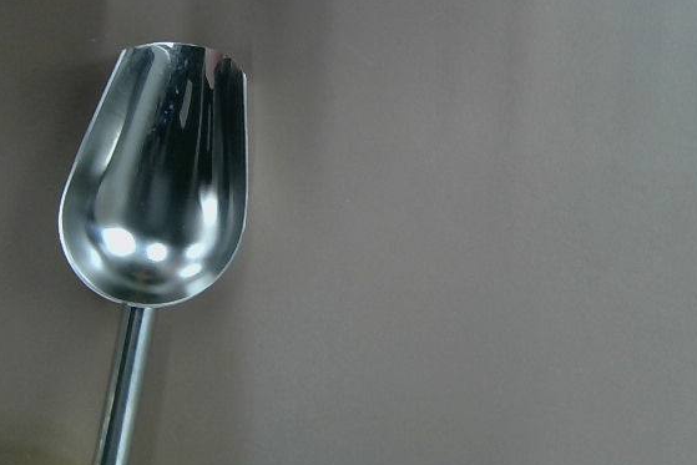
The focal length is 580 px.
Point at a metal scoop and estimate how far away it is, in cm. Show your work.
Location: (152, 206)
Opposite edges: (58, 225), (212, 281)
Size in pixels = √((212 - 58)² + (281 - 225)²) = 164 px
Actual size ≈ 8.6 cm
Distance = focal length × actual size / size in pixels = 580 × 8.6 / 164 = 30.4 cm
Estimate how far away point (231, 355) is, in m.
0.358
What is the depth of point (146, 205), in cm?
30.7
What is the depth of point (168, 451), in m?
0.362
